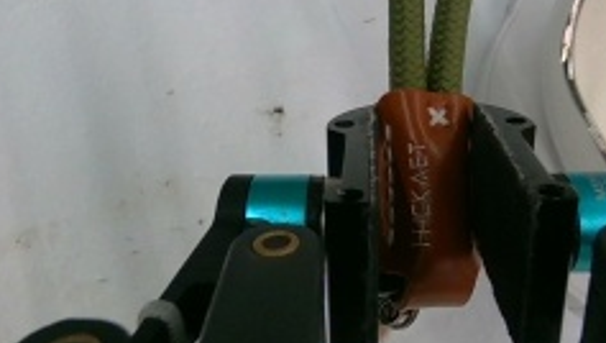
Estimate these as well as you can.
Query: Depth check: is the point at 210,60 in front of the keychain at 428,198 from the camera's point of view?
Result: No.
Query: I need to know: is the point at 471,262 over 37 mm from the camera?
Result: Yes.
Query: Give me the range from the camera to the point at 19,203. (in millimetres)
Result: ~219 mm.
Query: Depth of the point at 305,252 from the viewer (millimetres)?
Result: ~65 mm.
Query: Answer this for the image: the point at 24,29 closer to the camera than the point at 364,267?
Result: No.
Query: Given 310 mm, is the point at 6,85 nearer the camera than that?
Result: Yes.
